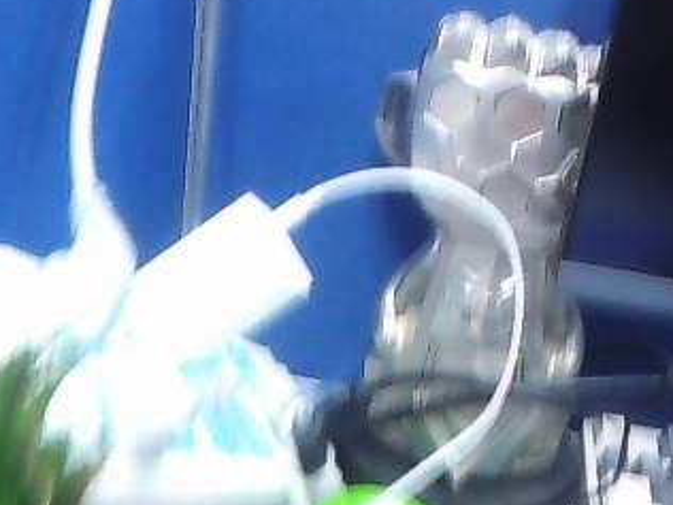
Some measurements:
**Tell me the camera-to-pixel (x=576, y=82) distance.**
Roughly 48.4 centimeters.

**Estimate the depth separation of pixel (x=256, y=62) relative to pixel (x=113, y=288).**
Roughly 25.7 centimeters.

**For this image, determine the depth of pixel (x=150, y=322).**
Roughly 42.6 centimeters.

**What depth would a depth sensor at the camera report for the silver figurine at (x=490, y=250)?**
Roughly 50.3 centimeters.

